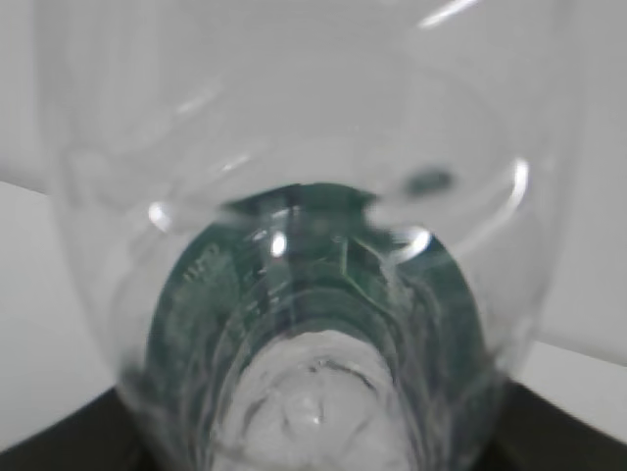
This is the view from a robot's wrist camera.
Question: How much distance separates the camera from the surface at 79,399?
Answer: 31.5 centimetres from the camera.

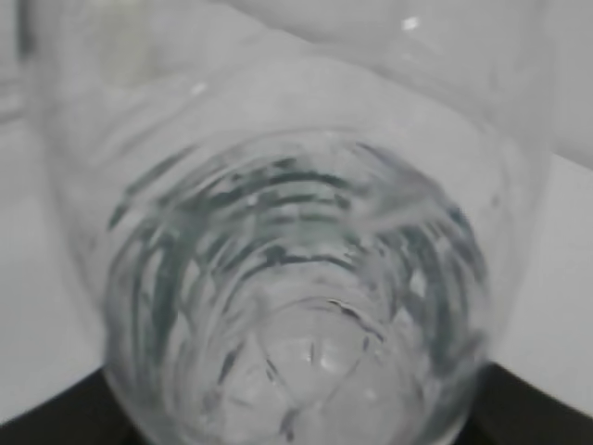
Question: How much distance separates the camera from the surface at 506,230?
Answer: 34.3 centimetres from the camera.

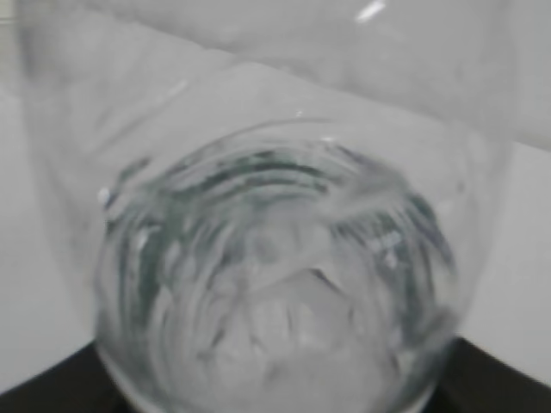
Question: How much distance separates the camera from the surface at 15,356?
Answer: 23.5 centimetres from the camera.

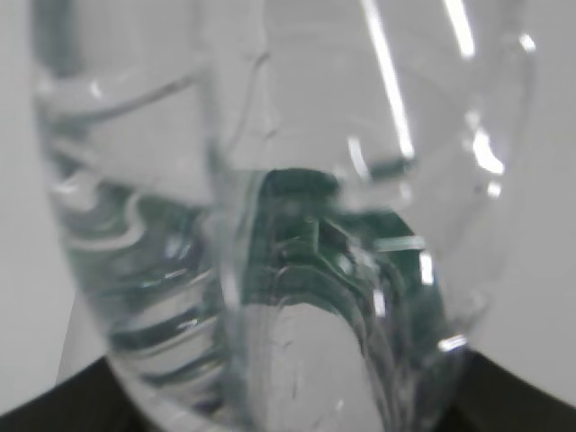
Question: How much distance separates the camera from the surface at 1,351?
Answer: 37.9 centimetres from the camera.

